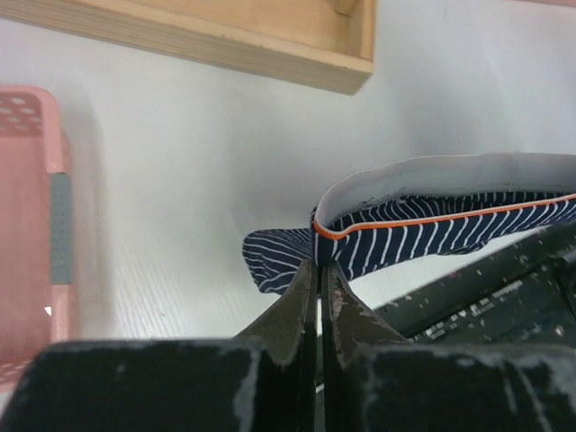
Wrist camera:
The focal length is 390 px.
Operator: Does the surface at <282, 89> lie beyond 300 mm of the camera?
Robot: Yep.
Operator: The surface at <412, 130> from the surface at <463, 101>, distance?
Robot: 86 mm.
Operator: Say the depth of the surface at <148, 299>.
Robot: 370 mm.
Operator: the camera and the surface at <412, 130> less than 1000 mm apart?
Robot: Yep.
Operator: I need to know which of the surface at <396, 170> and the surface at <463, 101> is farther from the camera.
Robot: The surface at <463, 101>.
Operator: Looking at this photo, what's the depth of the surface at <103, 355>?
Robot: 35 mm.
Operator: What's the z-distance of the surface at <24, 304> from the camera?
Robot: 346 mm.
